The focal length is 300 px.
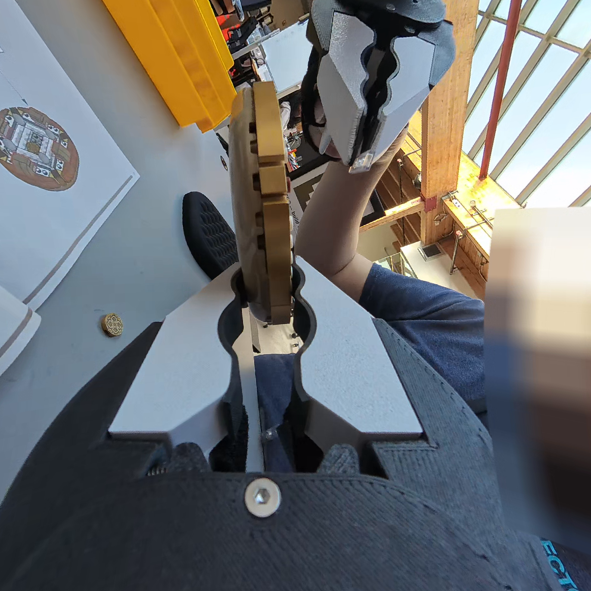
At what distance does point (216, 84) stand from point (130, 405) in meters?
0.48

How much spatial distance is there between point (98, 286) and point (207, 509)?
191 millimetres

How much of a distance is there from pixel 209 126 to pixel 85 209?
0.33 m

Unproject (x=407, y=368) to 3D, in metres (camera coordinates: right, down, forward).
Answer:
(0.029, 0.019, 0.081)

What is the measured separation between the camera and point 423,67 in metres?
0.17

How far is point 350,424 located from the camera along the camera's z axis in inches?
2.63

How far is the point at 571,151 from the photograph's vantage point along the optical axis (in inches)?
186.39

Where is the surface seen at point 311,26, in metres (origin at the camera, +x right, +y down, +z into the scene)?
(0.008, -0.154, 0.169)

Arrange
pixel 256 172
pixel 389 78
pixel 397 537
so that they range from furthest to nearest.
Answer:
1. pixel 389 78
2. pixel 256 172
3. pixel 397 537

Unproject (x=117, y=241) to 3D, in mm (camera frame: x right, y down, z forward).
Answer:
(-140, -43, 224)

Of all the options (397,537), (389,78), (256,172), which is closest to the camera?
(397,537)

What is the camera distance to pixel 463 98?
15.025 feet

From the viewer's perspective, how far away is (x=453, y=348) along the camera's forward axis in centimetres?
42.4

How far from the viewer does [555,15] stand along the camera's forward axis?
15.938 ft

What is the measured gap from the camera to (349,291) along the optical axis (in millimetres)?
498

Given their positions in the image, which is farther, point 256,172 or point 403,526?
point 256,172

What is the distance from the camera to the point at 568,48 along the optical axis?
15.481 feet

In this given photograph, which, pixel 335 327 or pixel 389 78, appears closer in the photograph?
pixel 335 327

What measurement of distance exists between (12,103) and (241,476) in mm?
250

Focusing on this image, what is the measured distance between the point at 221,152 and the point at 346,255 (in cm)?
42.6

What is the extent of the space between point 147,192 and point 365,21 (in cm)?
23.1

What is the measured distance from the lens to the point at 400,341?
90 mm
